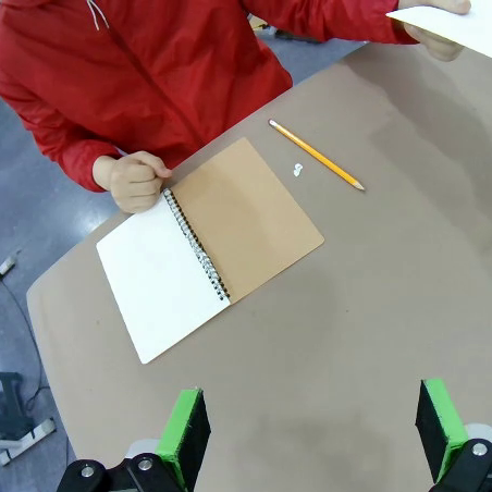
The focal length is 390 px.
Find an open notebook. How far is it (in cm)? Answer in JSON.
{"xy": [205, 245], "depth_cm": 51.1}
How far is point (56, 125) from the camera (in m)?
0.550
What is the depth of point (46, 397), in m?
1.490
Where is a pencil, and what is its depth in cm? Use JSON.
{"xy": [317, 157], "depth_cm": 50.1}
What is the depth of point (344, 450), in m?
0.384
